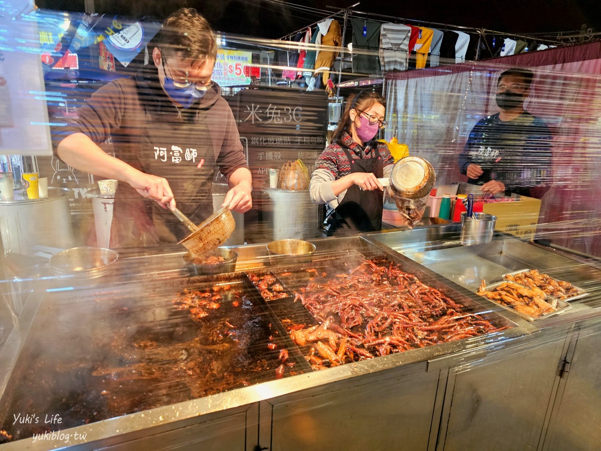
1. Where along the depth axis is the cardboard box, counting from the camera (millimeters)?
~2009 millimeters.
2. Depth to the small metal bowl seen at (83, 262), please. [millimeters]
~1252 millimeters.
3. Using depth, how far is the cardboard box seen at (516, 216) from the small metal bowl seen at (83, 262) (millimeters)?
~1890 millimeters.
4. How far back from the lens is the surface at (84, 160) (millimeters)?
~1052 millimeters.
